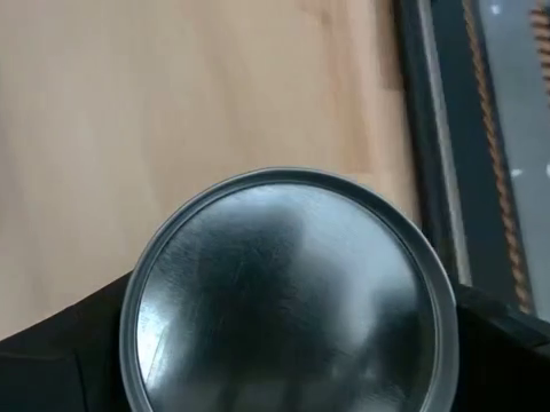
The distance from the camera to the surface at (512,68) is 64.7 inches.
In camera coordinates, the surface at (347,163) has a depth of 12.5 inches.
The surface at (78,48) appears at a camera distance of 8.9 inches.
Seen from the camera, the surface at (96,155) lies at a depth of 8.5 inches.
The estimated depth of the surface at (142,218) from the camera is 8.6 inches.
The surface at (18,275) sits 9.0 inches from the camera.
Seen from the camera, the surface at (150,136) lies at a depth of 9.0 inches.
